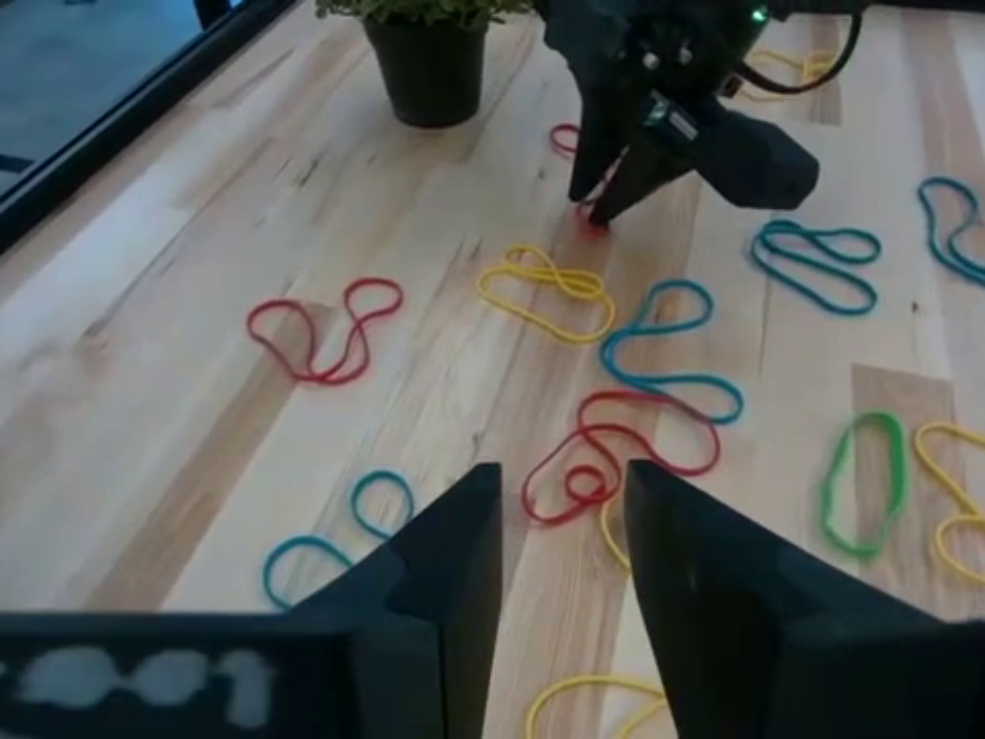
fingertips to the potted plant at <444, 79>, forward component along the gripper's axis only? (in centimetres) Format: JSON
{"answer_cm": 39.0}

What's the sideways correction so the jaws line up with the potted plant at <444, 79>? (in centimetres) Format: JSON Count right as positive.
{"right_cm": -5.5}

